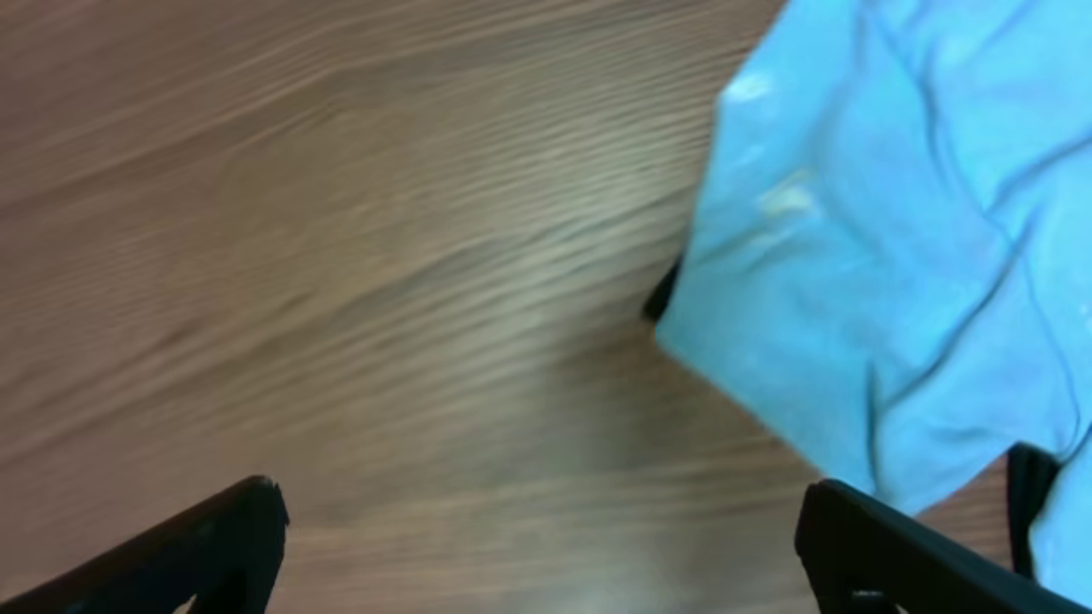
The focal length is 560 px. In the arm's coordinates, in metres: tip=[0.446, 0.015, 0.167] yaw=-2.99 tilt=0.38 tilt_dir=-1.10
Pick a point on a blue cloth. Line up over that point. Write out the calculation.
Blue cloth: pixel (881, 307)
Where the gripper would land: (587, 352)
Gap right in the image ≈ 0.127 m
Gap up in the image ≈ 0.023 m
Image right, in the arm's axes = (cos(yaw), sin(yaw)) = (cos(-2.99), sin(-2.99)) = (-0.989, -0.151)
Image up, in the arm's axes = (-sin(yaw), cos(yaw)) = (0.151, -0.989)
Move = gap right × image right + gap up × image up = 0.127 × (-0.989, -0.151) + 0.023 × (0.151, -0.989) = (-0.122, -0.042) m
Goal = tip + move = (0.446, 0.015) + (-0.122, -0.042) = (0.324, -0.027) m
Length of the move = √((-0.122)² + (-0.042)²) = 0.129 m
Lined up before moving (within 0.02 m)? 0.129 ≥ 0.02, so no
